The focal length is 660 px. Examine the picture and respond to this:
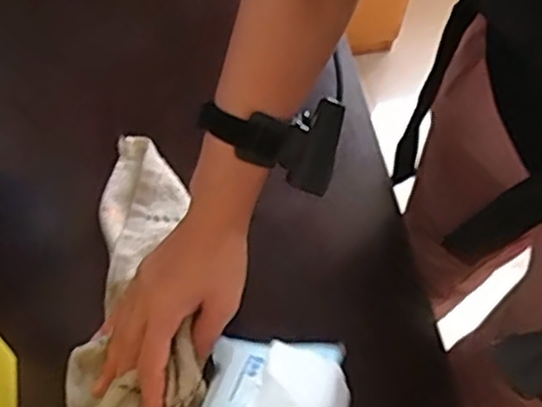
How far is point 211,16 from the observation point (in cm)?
92.3

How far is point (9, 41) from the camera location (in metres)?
0.828

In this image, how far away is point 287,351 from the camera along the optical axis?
1.592ft

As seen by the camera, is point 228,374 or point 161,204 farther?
point 161,204

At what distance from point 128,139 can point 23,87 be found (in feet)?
1.051

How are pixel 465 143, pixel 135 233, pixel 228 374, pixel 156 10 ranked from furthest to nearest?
pixel 156 10
pixel 465 143
pixel 135 233
pixel 228 374

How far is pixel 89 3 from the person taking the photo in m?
0.877

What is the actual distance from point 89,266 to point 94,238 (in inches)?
1.49

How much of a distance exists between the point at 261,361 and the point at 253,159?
143 mm

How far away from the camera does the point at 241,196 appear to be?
0.472m

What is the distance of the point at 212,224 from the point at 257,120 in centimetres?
8.2

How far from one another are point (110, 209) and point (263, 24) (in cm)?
23.3

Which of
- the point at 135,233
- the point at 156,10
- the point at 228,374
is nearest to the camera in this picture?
the point at 228,374

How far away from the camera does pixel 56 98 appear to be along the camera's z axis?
2.812ft

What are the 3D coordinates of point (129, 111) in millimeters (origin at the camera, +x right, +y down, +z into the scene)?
(-199, -128, 893)

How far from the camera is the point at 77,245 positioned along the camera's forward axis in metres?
0.866

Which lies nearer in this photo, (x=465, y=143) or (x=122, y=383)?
(x=122, y=383)

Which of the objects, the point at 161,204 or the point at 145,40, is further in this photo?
the point at 145,40

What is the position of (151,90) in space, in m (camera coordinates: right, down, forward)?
(-0.171, -0.161, 0.909)

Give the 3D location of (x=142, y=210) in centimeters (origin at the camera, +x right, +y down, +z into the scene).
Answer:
(-11.5, 0.6, 56.9)

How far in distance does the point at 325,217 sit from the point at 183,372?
0.839 feet

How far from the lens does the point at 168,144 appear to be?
0.914m

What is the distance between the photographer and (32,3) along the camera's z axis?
2.781 feet
